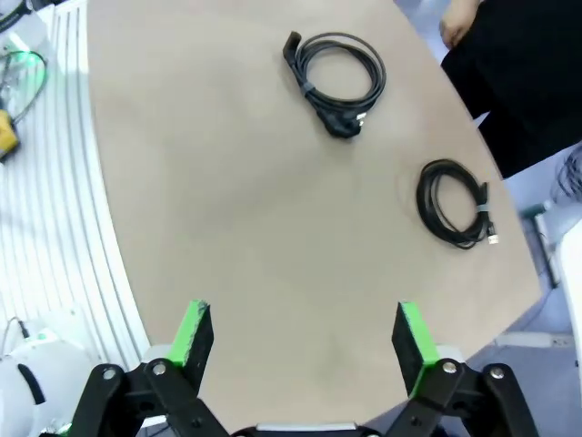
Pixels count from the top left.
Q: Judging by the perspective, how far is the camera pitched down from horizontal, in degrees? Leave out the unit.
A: 74
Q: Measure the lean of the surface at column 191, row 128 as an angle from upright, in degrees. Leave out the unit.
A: 90
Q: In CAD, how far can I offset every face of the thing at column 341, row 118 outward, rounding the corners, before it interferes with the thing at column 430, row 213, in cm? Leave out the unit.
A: 10.9
